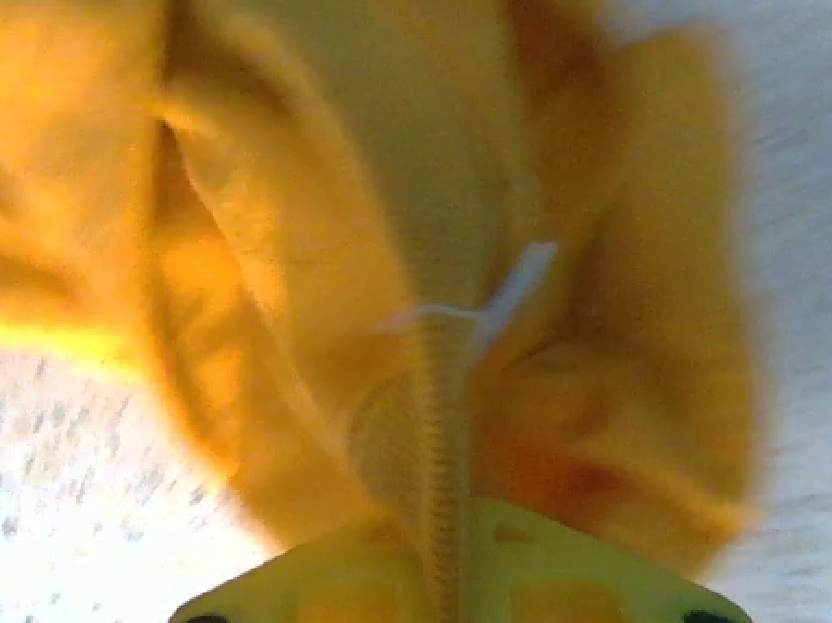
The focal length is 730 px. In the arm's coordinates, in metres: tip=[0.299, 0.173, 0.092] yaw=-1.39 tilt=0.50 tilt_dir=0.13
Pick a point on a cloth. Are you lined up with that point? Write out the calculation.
Cloth: pixel (215, 95)
Where the gripper would land: (442, 429)
Offset right in the image ≈ -0.045 m
Offset up in the image ≈ 0.071 m
Image right, in the arm's axes = (cos(yaw), sin(yaw)) = (cos(-1.39), sin(-1.39)) = (0.180, -0.984)
Image up, in the arm's axes = (-sin(yaw), cos(yaw)) = (0.984, 0.180)
Move = offset right × image right + offset up × image up = -0.045 × (0.180, -0.984) + 0.071 × (0.984, 0.180) = (0.062, 0.057) m
New position = tip + move = (0.299, 0.173) + (0.062, 0.057) = (0.361, 0.230) m
Length of the move = √(0.062² + 0.057²) = 0.084 m
Lined up (within 0.02 m)? 0.084 ≥ 0.02, so no
